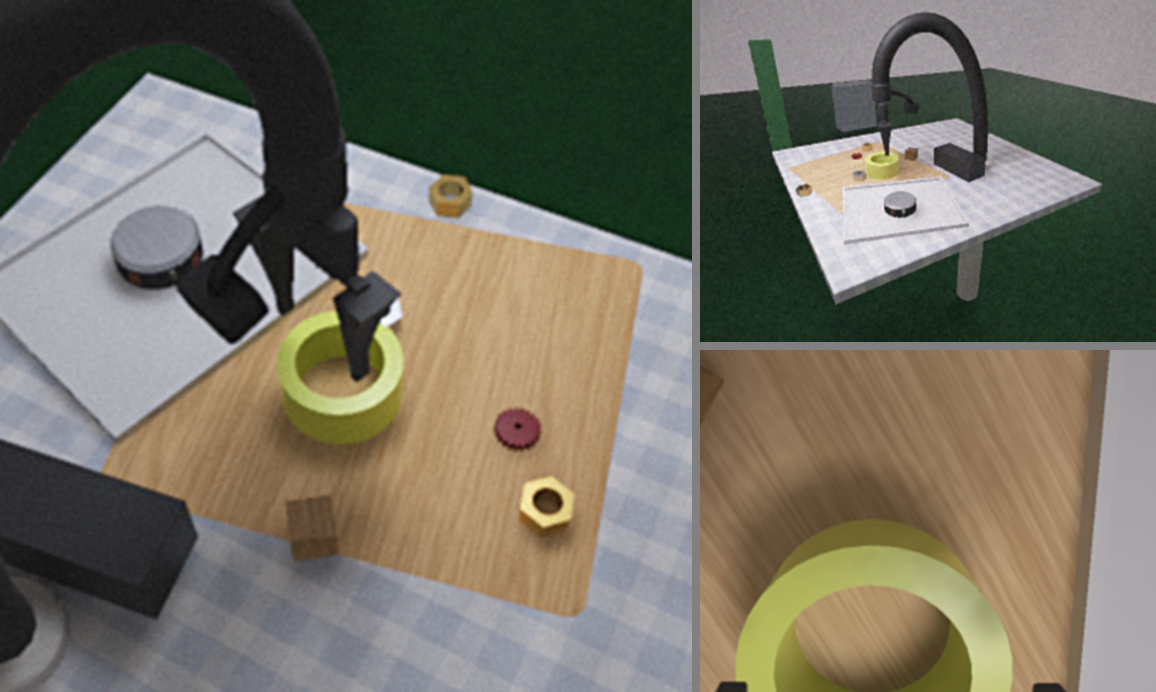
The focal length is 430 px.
lens-to-spot at pixel (972, 377) distance (cm):
19.3
distance from the spot at pixel (822, 659) to the spot at pixel (972, 377) (cm):
14.9
point-to-point distance the spot at pixel (1070, 591)–the spot at pixel (1056, 360) (cm):
10.4
the spot at pixel (1077, 576) distance from viewpoint (cm):
21.6
distance the spot at pixel (1137, 435) to the spot at pixel (1077, 576) (cm):
6.6
the spot at pixel (1015, 547) camera distance (cm):
21.0
estimated depth of the spot at pixel (1137, 435) (cm):
20.4
